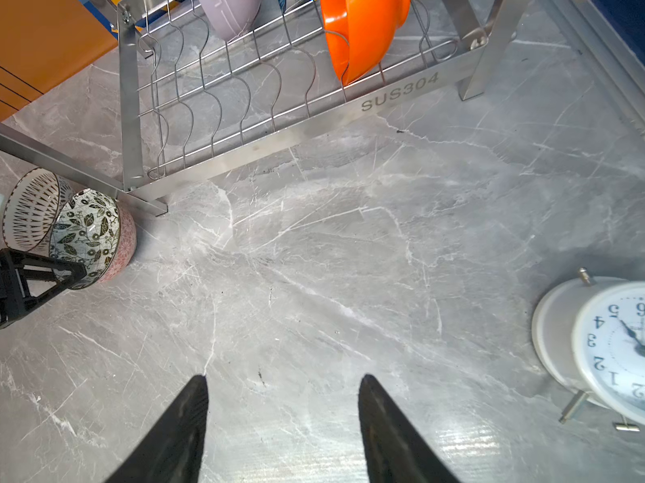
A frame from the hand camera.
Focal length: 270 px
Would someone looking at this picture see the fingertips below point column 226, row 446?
No
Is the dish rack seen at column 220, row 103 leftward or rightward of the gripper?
Left
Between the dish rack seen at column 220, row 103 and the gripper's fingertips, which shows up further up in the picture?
The dish rack seen at column 220, row 103
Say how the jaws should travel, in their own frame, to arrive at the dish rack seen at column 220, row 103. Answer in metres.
0.090 metres left / 0.073 metres up / 0.348 metres forward
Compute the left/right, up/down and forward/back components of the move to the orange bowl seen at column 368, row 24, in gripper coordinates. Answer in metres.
0.063 metres right / 0.130 metres up / 0.192 metres forward
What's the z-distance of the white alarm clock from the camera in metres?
0.174 metres
